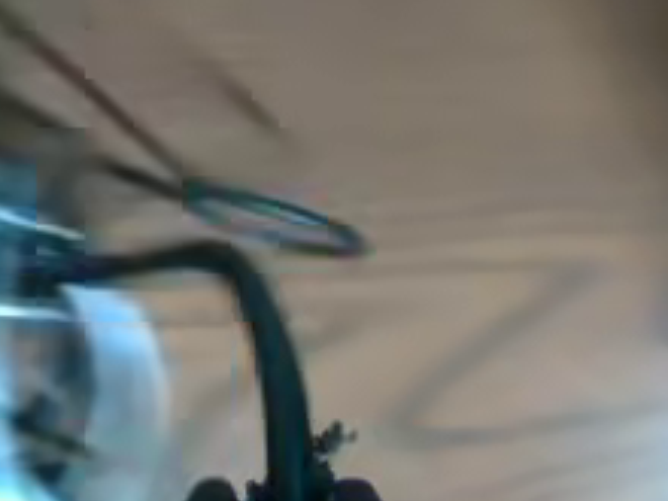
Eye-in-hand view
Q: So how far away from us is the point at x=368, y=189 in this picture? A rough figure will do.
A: About 36 centimeters.
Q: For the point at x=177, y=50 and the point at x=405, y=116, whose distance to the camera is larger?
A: Looks like the point at x=405, y=116.
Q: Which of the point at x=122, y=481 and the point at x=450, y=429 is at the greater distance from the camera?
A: The point at x=450, y=429 lies farther out.
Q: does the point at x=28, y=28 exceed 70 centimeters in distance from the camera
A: no
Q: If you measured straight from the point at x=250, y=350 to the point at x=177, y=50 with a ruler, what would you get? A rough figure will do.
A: Just about 10 centimeters.
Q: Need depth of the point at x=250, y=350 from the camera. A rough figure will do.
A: Around 33 centimeters.
